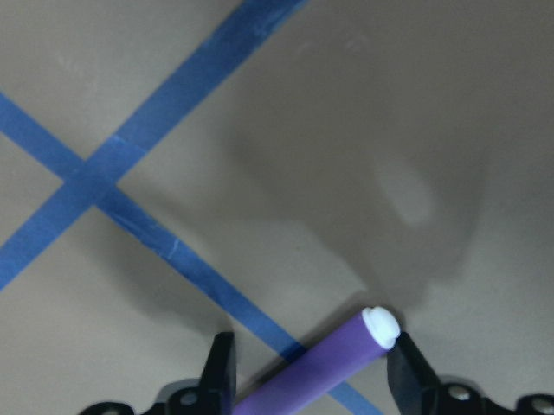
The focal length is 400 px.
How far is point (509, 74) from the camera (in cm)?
10.5
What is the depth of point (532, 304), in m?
0.144
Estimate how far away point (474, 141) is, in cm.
11.4
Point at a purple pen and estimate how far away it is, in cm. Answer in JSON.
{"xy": [368, 335], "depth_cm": 13.7}
